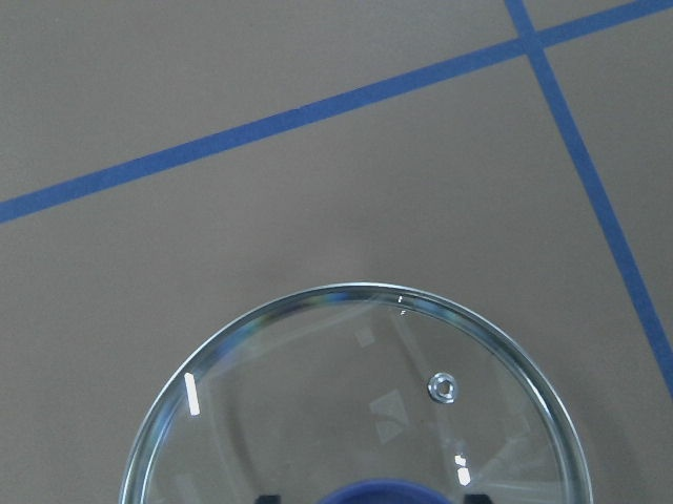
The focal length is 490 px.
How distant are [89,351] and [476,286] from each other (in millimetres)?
192

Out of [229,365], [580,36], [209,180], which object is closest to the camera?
[229,365]

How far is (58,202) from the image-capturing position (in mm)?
239

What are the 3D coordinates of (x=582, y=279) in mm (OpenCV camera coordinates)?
(127, 13, 252)

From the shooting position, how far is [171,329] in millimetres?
236

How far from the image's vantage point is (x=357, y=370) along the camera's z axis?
0.743 ft

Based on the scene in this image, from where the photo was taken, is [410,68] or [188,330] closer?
[188,330]

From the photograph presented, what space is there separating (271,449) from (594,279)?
18.2 centimetres

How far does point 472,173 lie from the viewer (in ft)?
0.836

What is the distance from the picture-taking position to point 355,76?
0.257 metres

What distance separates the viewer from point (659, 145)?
10.40 inches

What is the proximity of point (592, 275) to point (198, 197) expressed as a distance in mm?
206

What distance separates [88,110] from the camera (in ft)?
0.804

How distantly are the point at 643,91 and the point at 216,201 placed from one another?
0.782ft

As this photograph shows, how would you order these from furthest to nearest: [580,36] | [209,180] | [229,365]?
[580,36], [209,180], [229,365]

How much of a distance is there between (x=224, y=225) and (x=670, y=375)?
23.9 cm

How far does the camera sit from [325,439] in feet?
0.737

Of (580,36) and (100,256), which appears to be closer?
(100,256)

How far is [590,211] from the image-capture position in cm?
25.6

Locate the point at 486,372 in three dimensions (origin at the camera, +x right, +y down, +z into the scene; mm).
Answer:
(69, 55, 226)

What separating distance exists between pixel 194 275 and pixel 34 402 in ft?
0.308

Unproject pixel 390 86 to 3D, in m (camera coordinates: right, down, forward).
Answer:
(0.029, -0.088, 0.257)

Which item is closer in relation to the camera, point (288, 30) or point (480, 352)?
point (480, 352)
